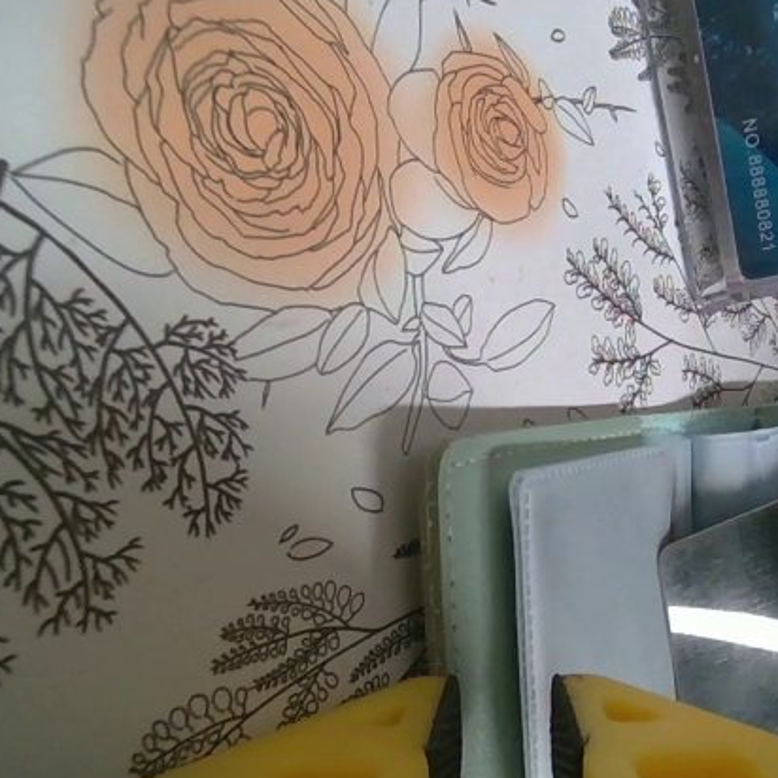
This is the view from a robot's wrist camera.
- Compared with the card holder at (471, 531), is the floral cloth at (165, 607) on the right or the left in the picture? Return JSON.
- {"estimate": "left"}
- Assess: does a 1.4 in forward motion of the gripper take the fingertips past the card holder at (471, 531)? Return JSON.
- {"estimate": true}
